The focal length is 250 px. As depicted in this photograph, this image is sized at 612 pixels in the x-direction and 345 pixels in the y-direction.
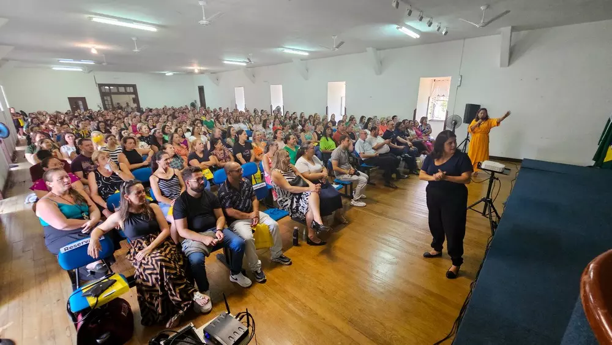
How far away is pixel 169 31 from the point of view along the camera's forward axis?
5996mm

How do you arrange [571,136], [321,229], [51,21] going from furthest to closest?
[571,136] > [51,21] > [321,229]

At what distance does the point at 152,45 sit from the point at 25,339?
8035mm

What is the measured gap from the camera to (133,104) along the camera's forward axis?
1786 centimetres

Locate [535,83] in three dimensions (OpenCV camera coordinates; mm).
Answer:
(5688, -2217, 6316)

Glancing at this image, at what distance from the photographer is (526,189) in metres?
3.45

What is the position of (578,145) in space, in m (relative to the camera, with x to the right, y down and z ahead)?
(6.46, -0.64, 6.05)

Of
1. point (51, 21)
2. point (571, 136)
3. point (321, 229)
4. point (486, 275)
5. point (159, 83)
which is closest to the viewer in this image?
point (486, 275)

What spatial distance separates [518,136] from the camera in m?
6.77

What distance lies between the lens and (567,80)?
5918 millimetres

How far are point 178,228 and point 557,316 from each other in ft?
8.97

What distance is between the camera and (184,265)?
7.41ft

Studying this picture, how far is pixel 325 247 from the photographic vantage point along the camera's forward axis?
10.2ft

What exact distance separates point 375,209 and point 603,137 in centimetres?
490

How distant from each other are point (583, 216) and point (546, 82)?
532 centimetres

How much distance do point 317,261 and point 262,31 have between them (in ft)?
18.4

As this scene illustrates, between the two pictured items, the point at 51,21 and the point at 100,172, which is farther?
the point at 51,21

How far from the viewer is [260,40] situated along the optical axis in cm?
721

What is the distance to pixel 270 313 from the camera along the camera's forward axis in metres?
2.20

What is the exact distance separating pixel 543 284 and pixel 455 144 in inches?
46.8

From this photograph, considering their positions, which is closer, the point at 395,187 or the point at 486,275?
the point at 486,275

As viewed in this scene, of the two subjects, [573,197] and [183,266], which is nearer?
[183,266]

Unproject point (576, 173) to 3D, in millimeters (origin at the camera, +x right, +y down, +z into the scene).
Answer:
(4426, 20, 4160)
